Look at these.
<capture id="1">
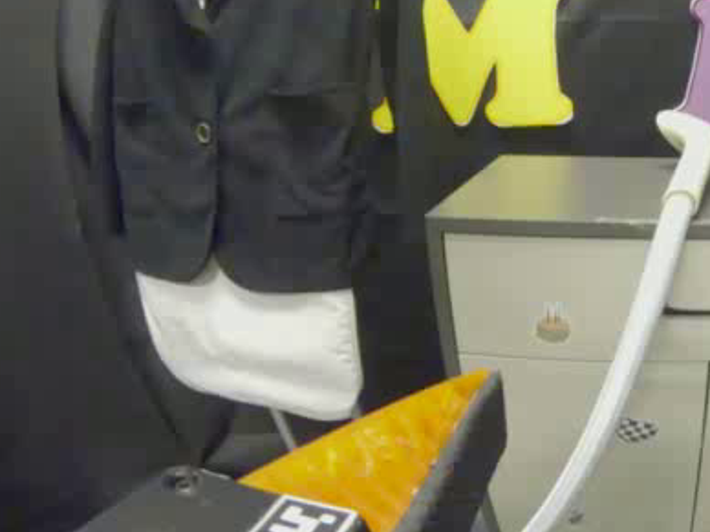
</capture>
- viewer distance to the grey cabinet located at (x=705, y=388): 50.2 cm
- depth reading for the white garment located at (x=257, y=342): 71.1 cm
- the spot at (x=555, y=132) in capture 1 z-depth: 95.5 cm
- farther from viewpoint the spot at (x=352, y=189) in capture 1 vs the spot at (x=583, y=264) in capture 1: the spot at (x=352, y=189) in capture 1
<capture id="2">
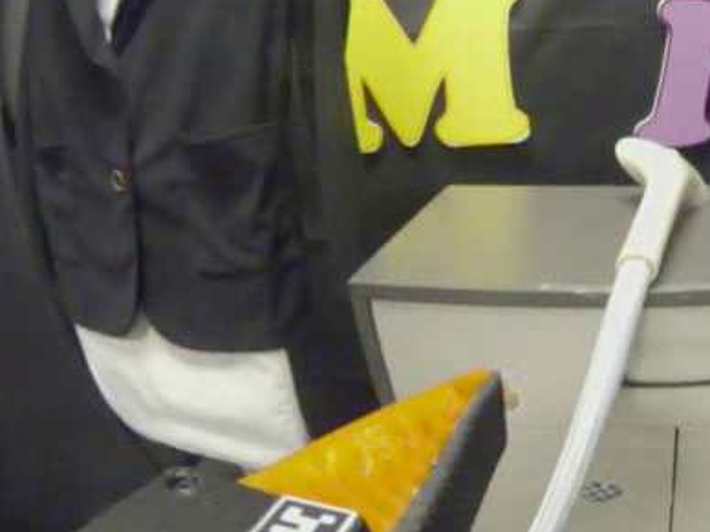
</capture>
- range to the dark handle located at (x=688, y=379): 41.5 cm
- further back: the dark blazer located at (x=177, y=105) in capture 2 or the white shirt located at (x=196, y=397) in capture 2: the white shirt
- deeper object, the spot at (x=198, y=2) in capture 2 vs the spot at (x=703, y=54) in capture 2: the spot at (x=703, y=54) in capture 2
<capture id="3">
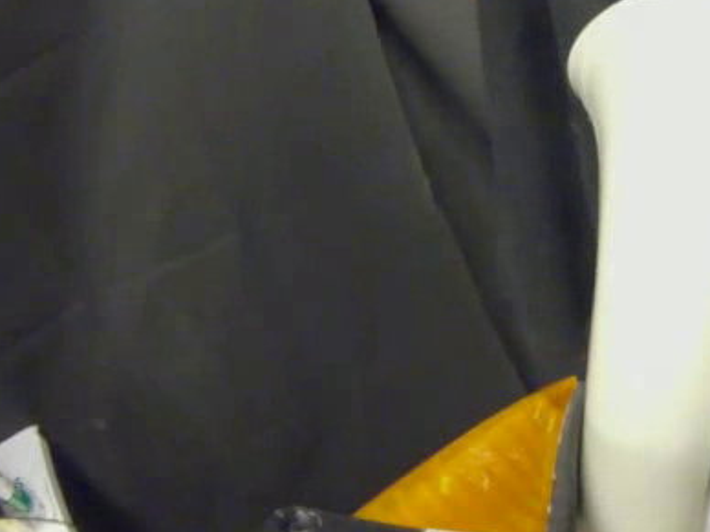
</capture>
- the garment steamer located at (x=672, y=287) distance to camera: 10.9 cm
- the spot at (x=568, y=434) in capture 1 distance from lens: 58.1 cm
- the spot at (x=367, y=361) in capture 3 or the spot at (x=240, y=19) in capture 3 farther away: the spot at (x=367, y=361) in capture 3
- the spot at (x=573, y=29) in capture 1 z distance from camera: 87.2 cm
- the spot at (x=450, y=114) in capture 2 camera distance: 92.2 cm
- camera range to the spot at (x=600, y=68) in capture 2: 79.9 cm
